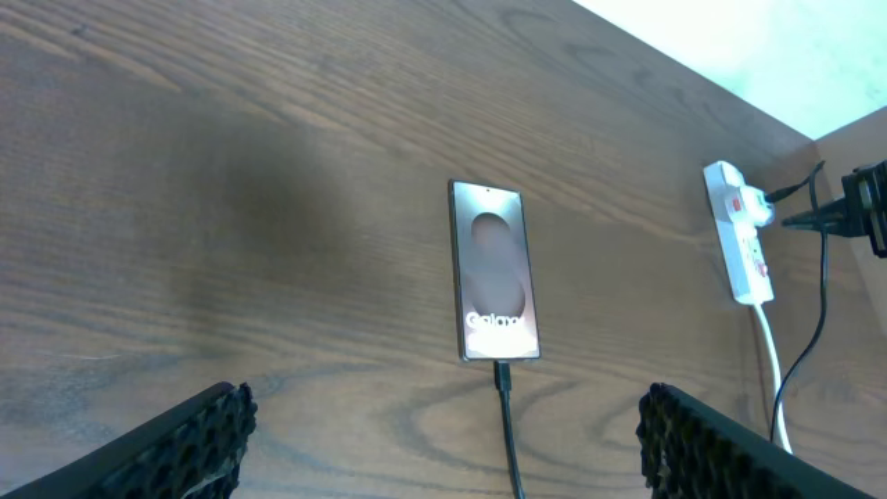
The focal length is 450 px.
With respect to the gripper tips, the lateral displacement of the phone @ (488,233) is four centimetres right.
Measured along the approach axis, the fingertips are short of the phone by thirty-one centimetres.
